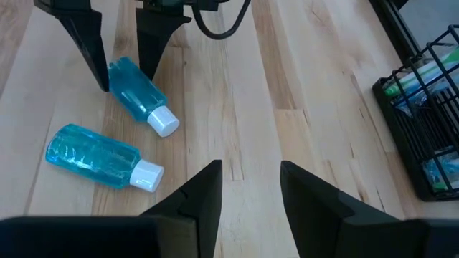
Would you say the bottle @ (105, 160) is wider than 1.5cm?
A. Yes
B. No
A
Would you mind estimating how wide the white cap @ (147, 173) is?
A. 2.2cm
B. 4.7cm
A
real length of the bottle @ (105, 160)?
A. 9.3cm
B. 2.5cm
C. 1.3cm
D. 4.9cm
A
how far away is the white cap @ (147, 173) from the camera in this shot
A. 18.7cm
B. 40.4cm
A
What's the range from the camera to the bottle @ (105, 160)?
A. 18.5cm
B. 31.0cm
A
